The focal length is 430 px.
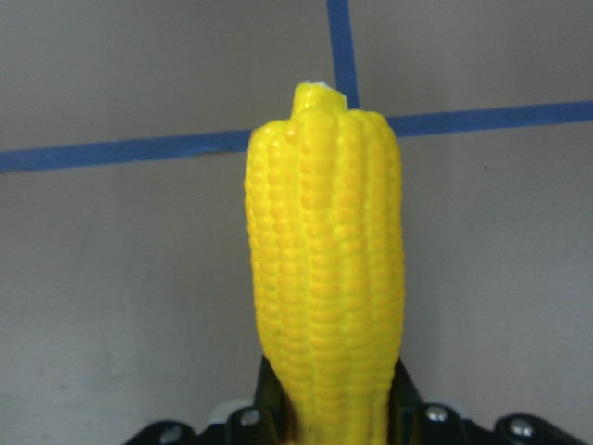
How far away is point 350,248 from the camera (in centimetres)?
12.0

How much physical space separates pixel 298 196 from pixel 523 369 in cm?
16.2

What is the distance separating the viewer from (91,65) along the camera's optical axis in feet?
0.609

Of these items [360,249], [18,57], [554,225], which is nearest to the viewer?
[360,249]

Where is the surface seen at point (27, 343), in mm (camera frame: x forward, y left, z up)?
(192, 121, -54)

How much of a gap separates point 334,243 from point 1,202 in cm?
15.5

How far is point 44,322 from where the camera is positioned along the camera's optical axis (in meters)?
0.192

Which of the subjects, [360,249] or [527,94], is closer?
[360,249]

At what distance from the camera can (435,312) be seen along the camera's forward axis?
20.4cm

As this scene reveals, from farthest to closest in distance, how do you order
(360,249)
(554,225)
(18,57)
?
(554,225) > (18,57) > (360,249)

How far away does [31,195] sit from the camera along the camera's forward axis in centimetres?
18.7

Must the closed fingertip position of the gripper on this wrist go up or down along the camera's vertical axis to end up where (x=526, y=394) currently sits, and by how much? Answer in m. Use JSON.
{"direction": "down", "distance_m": 0.027}

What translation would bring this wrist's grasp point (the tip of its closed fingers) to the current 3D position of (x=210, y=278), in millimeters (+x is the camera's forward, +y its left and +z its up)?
(35, 51, 32)

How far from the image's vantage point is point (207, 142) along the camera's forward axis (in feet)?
0.627

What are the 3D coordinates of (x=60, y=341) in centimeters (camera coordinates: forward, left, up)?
(19.3, 10.7, -5.3)

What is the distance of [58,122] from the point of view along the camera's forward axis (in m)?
0.186

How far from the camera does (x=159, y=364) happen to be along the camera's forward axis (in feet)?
0.645

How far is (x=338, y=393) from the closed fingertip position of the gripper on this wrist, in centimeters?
3.9

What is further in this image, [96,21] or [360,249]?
[96,21]

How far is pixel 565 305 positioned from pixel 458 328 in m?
0.055

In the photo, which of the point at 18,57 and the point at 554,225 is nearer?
the point at 18,57

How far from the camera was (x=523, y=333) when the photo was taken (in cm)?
20.8

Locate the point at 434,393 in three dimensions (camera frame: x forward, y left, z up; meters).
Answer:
(0.207, -0.065, -0.082)

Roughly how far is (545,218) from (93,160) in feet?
0.687

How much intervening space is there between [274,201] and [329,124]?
26 mm

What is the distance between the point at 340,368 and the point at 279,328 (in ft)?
0.068

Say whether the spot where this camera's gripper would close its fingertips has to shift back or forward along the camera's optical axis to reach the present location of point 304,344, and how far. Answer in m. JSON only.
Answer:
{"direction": "back", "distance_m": 0.037}
